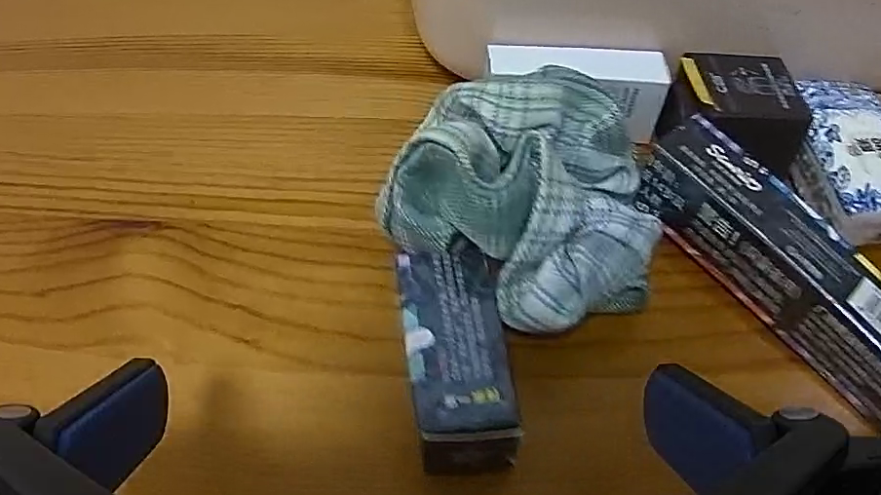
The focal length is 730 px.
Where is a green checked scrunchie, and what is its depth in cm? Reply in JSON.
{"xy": [525, 192], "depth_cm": 18.4}
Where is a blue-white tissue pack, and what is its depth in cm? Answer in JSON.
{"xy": [866, 163], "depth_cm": 21.2}
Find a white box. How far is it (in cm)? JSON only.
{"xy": [578, 65], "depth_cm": 22.8}
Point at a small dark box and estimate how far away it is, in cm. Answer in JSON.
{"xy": [462, 366], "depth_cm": 17.0}
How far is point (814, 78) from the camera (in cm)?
24.4
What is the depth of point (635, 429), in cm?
17.7
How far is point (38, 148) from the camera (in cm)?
24.5
